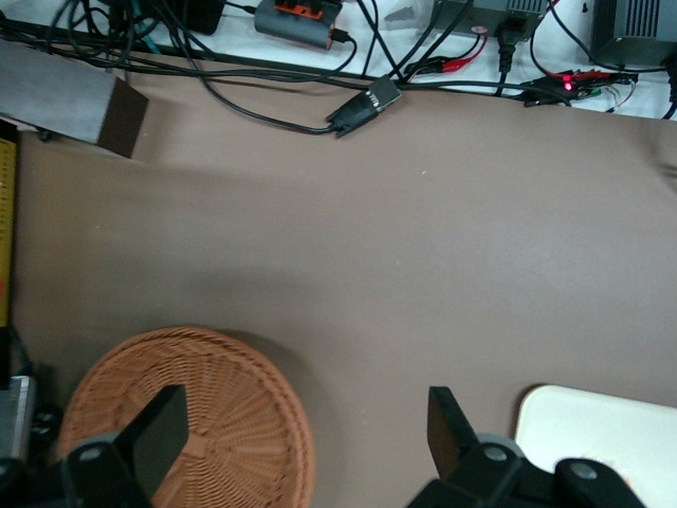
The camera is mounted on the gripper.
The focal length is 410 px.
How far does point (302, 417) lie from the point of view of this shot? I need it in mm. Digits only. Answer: 438
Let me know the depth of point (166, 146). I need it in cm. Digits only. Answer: 51.8
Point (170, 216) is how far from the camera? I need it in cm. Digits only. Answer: 51.5
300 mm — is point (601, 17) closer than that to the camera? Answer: no
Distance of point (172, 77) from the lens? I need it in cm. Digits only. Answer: 52.0
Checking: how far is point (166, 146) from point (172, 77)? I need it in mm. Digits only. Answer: 89
